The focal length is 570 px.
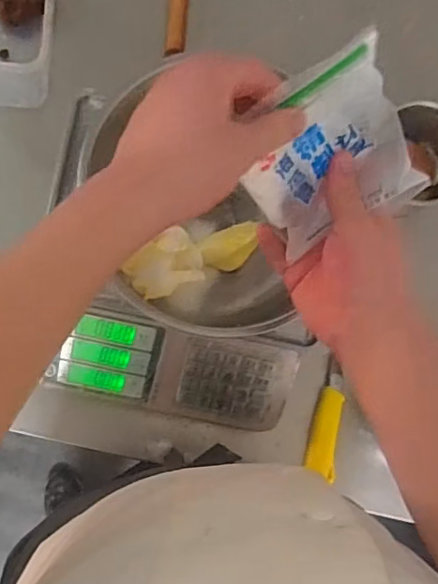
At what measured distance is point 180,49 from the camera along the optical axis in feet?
2.803

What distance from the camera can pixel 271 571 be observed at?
10.37 inches

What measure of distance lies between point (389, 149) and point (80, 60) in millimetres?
500

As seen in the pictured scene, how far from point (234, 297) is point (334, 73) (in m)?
0.298

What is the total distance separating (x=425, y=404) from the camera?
0.421 metres

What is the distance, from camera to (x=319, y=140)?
18.70 inches

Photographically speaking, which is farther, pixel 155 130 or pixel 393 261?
pixel 393 261

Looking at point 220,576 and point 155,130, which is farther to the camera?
point 155,130

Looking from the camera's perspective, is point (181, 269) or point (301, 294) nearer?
point (301, 294)

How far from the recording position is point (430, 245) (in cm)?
84.8

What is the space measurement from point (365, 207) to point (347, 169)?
32mm

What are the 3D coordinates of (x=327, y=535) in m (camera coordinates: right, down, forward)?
(0.058, 0.130, 0.296)

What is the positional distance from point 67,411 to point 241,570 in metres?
0.533

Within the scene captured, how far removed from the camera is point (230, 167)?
15.35 inches

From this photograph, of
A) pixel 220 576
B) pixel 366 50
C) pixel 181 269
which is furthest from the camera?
pixel 181 269

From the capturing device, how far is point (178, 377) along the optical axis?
703mm

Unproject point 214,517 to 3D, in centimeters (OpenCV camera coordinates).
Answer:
(-0.2, 13.2, 31.6)

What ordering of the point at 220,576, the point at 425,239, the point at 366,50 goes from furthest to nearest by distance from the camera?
the point at 425,239 > the point at 366,50 > the point at 220,576

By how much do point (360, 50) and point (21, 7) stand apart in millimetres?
563

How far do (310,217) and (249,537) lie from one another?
286 millimetres

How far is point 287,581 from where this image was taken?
10.13 inches

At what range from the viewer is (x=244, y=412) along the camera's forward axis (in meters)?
0.720

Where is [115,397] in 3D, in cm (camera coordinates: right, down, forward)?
(-13.2, 13.6, 70.1)
